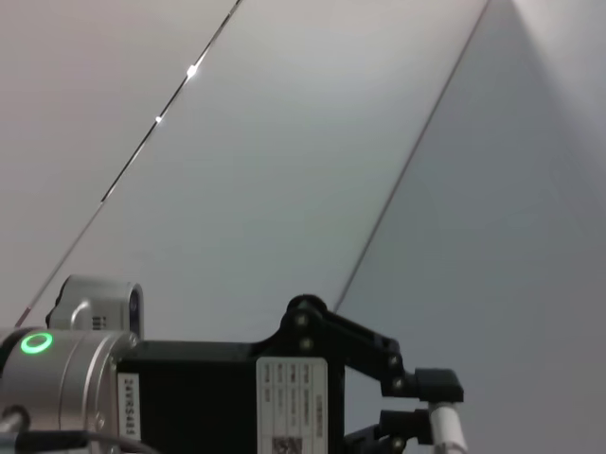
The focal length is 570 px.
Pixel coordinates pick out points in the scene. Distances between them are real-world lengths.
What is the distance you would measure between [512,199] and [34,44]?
59.1 centimetres

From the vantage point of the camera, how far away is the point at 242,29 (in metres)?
0.795

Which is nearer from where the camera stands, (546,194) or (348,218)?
(546,194)

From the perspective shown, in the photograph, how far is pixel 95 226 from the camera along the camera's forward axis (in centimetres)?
67.9

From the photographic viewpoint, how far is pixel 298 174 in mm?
821

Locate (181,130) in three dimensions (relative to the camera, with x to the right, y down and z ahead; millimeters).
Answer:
(-165, -126, 742)

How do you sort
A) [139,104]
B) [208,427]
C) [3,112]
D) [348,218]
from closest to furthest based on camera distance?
1. [208,427]
2. [3,112]
3. [139,104]
4. [348,218]

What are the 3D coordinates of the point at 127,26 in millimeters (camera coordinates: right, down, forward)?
(-223, -249, 710)

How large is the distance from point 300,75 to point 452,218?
0.983 ft

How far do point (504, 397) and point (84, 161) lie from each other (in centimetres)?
52.8

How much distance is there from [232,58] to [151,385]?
646 millimetres

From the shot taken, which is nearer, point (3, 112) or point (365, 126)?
point (3, 112)

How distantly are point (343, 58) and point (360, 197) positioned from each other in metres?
0.212

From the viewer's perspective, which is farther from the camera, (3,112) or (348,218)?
(348,218)

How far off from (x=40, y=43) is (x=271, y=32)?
30.6 centimetres

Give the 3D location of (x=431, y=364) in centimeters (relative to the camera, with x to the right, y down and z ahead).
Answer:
(14.0, 15.7, 66.1)

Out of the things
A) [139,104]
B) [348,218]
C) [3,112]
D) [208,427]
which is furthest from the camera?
[348,218]

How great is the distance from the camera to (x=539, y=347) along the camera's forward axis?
1.907ft

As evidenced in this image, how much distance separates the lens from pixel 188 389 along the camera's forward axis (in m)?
0.209

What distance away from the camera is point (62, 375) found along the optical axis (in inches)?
7.90

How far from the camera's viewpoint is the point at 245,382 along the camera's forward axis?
0.677ft

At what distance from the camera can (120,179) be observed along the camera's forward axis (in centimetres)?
69.7

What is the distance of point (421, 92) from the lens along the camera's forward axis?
3.079ft
